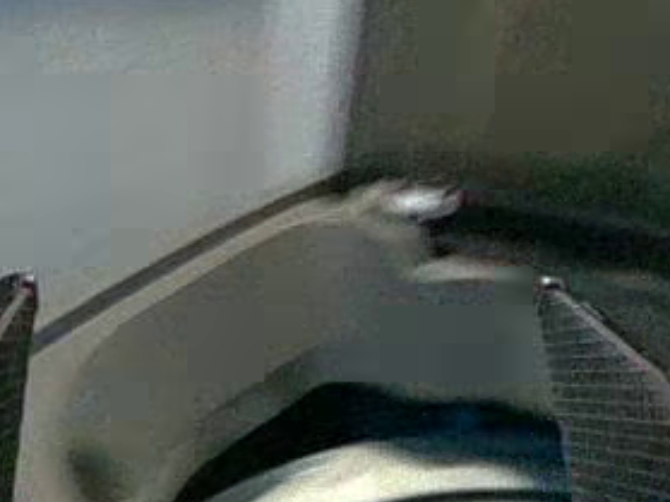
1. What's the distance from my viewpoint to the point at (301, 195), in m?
0.516 meters.
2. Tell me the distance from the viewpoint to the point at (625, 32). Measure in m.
0.465 meters.
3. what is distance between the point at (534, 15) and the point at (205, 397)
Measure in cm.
24.3 centimeters.
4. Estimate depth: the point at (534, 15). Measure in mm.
480 millimeters.
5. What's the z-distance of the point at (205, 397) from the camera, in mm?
469 millimeters.
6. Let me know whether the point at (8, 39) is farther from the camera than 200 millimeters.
Yes.
